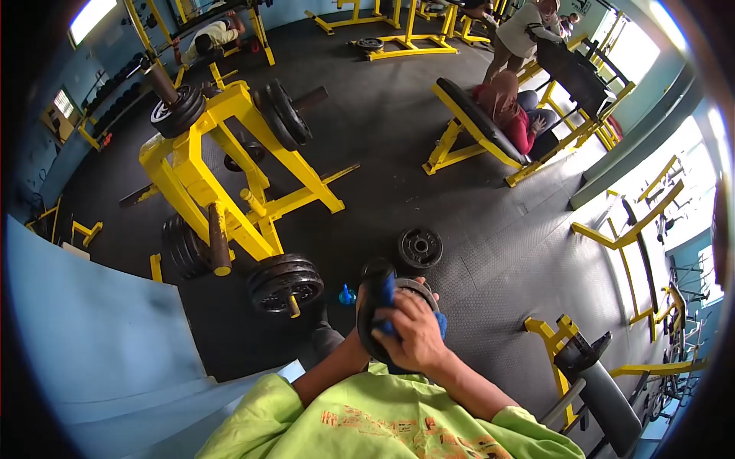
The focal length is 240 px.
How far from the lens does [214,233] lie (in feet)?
1.57

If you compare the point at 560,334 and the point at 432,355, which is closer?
the point at 432,355

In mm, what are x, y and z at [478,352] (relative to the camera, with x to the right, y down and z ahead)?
(690, 759, 1236)

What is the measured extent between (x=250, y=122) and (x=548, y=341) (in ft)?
6.09

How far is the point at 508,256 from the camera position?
1.38 metres

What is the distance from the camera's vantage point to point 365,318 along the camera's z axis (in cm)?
34.7

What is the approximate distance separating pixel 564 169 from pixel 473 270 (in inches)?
63.06

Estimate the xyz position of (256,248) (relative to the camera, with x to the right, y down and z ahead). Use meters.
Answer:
(-0.389, 0.056, 0.747)

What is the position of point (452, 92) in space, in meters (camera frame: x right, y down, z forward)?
(0.421, -0.707, 0.984)

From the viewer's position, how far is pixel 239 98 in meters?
0.49

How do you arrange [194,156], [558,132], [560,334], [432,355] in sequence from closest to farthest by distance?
1. [432,355]
2. [194,156]
3. [560,334]
4. [558,132]

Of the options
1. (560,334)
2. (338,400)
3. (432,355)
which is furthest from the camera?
(560,334)

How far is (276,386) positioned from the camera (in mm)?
246

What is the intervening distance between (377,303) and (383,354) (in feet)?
0.28

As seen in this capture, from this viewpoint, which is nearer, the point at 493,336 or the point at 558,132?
the point at 493,336

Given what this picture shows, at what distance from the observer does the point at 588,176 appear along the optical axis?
70.33 inches

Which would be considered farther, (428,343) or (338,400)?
(428,343)

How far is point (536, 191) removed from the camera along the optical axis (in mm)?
1576

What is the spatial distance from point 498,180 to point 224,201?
1.70 meters

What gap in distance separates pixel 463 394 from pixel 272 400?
0.27 meters

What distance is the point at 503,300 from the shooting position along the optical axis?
1297mm

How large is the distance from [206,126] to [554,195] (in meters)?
2.36

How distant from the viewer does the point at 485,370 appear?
121.2 centimetres
